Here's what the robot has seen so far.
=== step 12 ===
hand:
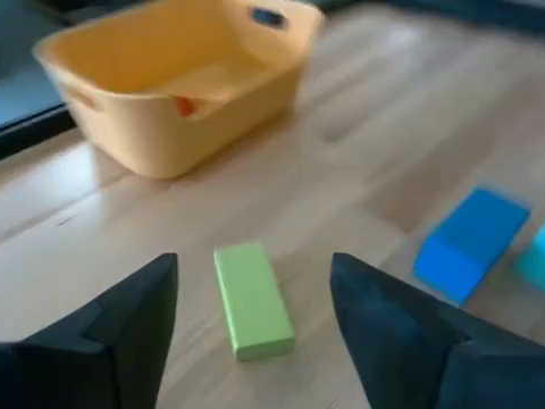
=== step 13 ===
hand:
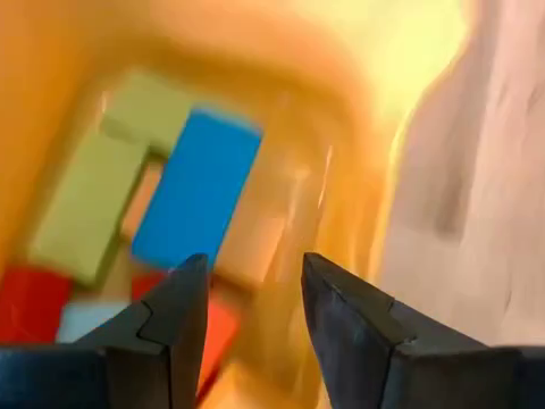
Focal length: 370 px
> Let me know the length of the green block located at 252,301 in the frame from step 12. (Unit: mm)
63
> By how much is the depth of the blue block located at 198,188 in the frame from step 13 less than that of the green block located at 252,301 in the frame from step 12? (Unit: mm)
56
